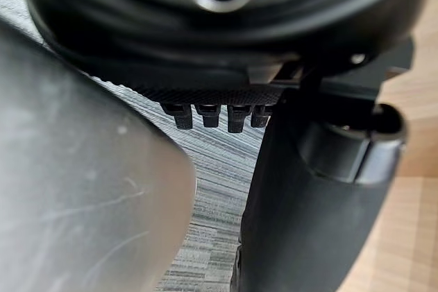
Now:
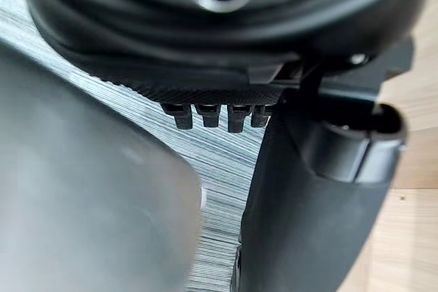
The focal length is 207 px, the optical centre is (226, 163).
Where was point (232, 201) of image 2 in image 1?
[233, 193]
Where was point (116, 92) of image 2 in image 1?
hidden
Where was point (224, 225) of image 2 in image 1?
[224, 215]
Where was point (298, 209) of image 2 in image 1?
on the gripper
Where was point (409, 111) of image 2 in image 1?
hidden
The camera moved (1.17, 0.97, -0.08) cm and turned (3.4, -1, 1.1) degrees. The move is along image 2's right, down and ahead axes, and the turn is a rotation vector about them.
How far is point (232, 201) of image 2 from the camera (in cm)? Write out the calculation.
In image 1: (233, 193)
Lens distortion: small
Without the rotation = (233, 193) rotated by (-3.4, 1, -1.1) degrees = (237, 206)
Disparity in x = 237 - 232 = 5 px, too small to triangulate
Estimated depth: about 57.2 cm
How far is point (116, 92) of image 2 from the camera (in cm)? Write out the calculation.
In image 1: hidden, so can't triangulate
Estimated depth: about 47.4 cm
